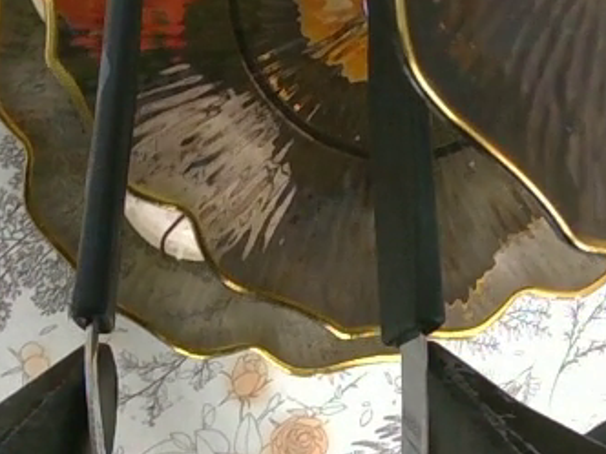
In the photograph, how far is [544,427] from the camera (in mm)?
100

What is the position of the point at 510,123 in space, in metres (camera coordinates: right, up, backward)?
(0.027, 0.013, -0.104)

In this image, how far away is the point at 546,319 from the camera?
393mm

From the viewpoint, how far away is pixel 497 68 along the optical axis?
0.349 feet

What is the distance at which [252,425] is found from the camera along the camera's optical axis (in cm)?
35.2

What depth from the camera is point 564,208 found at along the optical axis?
4.14 inches

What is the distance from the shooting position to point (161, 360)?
13.45 inches

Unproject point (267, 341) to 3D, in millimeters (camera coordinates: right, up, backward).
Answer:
(-15, -47, -318)

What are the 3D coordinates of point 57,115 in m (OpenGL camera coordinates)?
(-0.095, 0.043, -0.303)

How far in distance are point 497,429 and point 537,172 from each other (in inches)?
1.32

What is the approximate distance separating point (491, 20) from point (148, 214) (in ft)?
0.71

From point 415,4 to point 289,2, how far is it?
0.23 metres

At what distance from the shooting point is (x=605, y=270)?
23.4 cm

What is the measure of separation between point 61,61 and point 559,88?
230mm

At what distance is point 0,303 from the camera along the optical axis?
1.061ft

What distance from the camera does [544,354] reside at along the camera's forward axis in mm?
393
